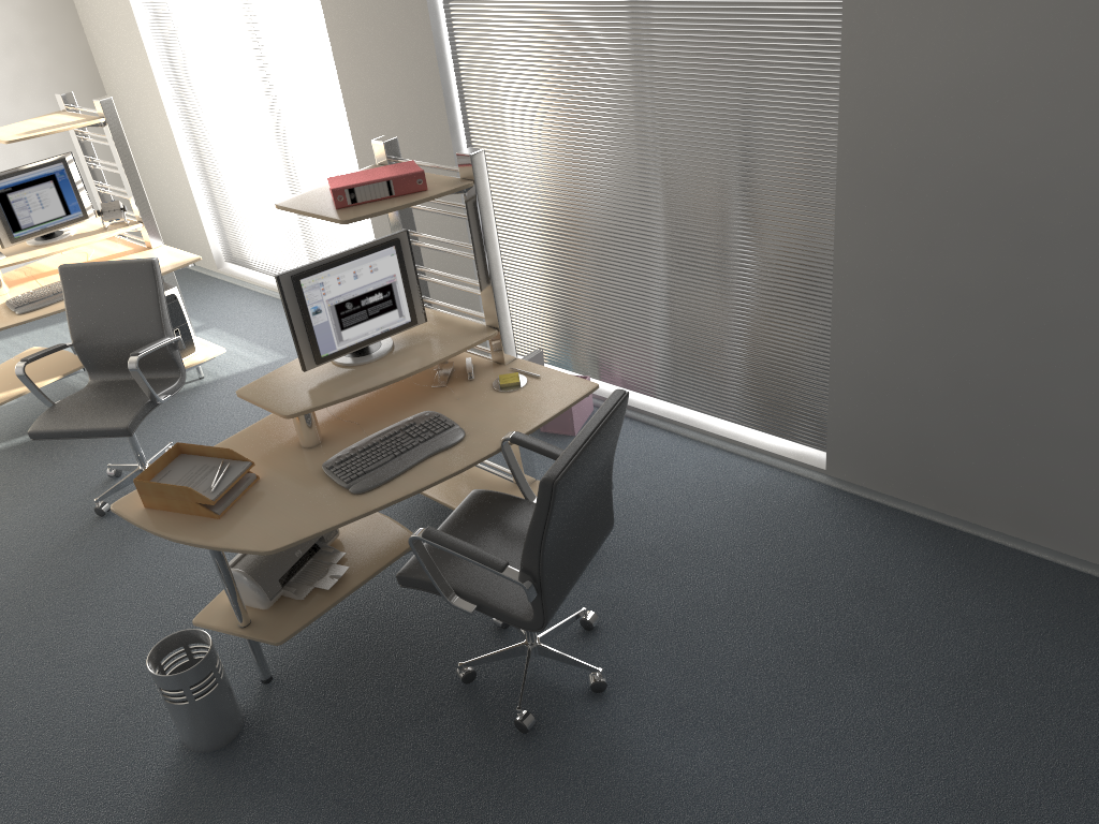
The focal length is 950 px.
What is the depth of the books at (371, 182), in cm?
335.5
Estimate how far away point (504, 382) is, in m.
3.57
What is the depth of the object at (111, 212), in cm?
531.3
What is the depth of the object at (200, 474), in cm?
316.1
